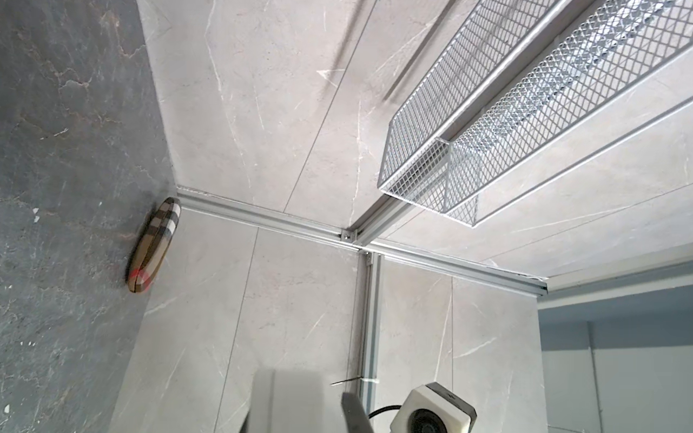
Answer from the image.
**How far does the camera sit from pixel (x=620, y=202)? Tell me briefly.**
63.1 centimetres or so.

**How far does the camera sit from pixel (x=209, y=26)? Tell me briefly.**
39.0 centimetres or so.

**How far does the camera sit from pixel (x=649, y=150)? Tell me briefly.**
50.8 centimetres or so.

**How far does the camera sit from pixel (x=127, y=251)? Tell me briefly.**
46.4 centimetres or so.

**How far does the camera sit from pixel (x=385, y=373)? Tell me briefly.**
82.6 centimetres or so.

